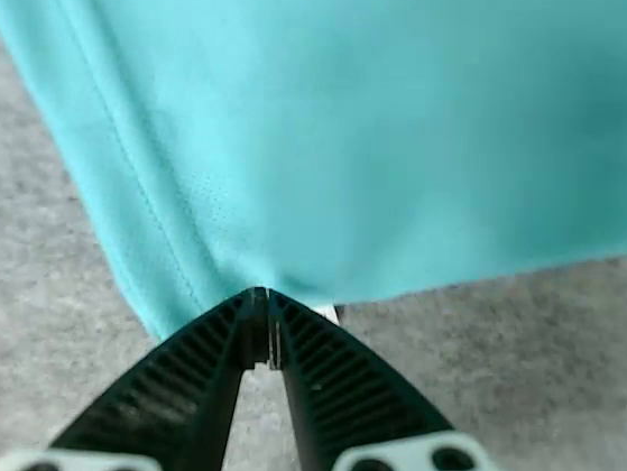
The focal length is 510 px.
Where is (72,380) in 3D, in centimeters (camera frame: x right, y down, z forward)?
(-8.0, 4.8, 16.7)

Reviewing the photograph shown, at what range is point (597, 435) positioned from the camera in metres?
0.19

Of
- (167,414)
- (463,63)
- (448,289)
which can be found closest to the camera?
(167,414)

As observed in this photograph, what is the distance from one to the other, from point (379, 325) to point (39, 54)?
0.12 meters

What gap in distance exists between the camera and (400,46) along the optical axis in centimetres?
11.3

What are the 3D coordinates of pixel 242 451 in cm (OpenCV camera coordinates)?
(-2.6, 7.9, 18.9)

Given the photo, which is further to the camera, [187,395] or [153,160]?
[153,160]

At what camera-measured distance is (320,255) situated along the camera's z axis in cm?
14.1

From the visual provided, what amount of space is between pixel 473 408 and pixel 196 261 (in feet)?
0.36

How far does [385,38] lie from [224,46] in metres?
0.04

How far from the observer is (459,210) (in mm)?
136

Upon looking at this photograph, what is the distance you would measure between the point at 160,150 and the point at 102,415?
6.3 centimetres

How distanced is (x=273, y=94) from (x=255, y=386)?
3.93 inches

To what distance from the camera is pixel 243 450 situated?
0.19m

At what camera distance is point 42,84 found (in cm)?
11.5

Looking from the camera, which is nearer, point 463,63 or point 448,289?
point 463,63

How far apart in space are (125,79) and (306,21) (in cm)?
4.3

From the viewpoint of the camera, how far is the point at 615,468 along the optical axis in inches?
7.97

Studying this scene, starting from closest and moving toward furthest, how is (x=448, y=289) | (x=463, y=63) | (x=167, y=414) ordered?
(x=167, y=414) < (x=463, y=63) < (x=448, y=289)

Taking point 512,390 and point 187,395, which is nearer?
point 187,395

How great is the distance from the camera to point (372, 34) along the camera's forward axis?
0.366ft

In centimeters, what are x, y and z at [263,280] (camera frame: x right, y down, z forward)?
(-1.4, 1.3, 14.4)

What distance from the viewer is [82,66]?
0.371 feet
